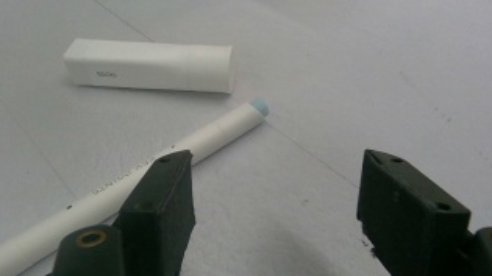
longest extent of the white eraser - 3.5 in
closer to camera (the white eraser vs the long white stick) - the long white stick
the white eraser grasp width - 0.9 in
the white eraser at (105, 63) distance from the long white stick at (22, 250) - 3.8 in
